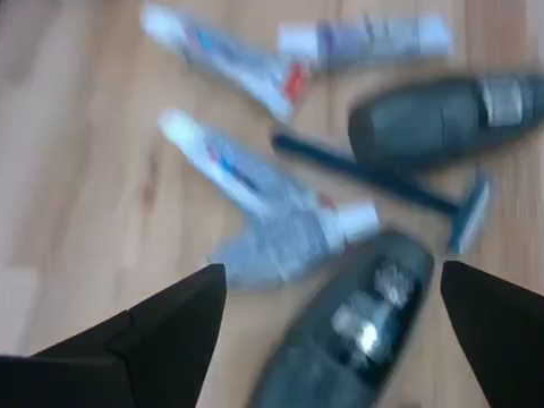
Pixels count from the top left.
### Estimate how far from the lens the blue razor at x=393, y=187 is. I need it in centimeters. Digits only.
18.7

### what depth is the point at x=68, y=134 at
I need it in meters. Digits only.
0.235

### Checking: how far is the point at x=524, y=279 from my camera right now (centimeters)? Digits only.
16.7

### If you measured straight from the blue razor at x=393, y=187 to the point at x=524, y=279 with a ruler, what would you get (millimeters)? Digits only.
77

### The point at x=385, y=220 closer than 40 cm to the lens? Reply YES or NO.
YES

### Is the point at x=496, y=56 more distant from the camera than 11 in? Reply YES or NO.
NO

